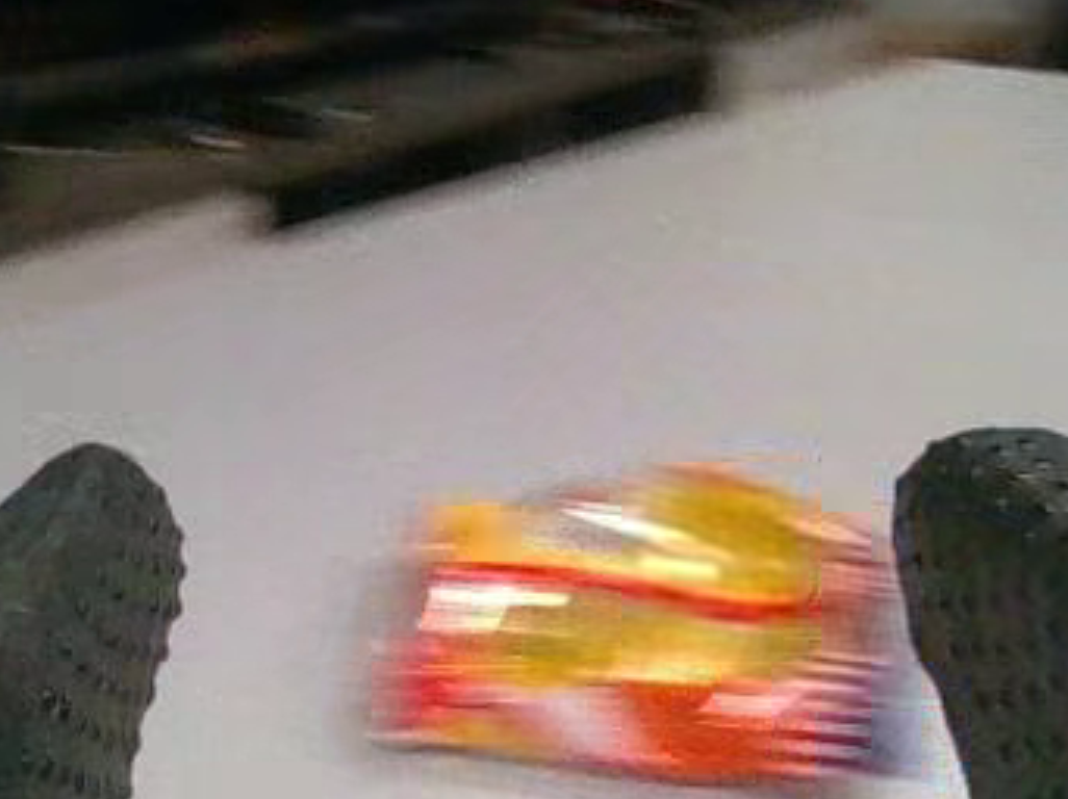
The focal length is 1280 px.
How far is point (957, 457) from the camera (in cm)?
9.3
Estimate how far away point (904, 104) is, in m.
0.841
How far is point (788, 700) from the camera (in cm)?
23.3
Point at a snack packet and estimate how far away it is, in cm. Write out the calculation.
Location: (644, 628)
Opposite edges: (394, 612), (878, 630)
Size in the image = √((878 − 394)² + (630 − 612)²) = 484 px
Real size ≈ 9.8 cm
Distance from the camera = focal length × real size ÷ size in the image = 1280 × 9.8 ÷ 484 = 25.9 cm
